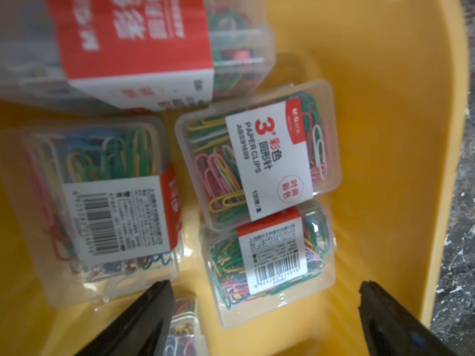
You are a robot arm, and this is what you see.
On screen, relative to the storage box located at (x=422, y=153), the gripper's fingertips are lower.
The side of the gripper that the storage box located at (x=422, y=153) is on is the right.
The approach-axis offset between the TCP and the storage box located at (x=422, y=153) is 0.6 cm.
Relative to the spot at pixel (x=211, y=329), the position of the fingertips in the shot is higher.
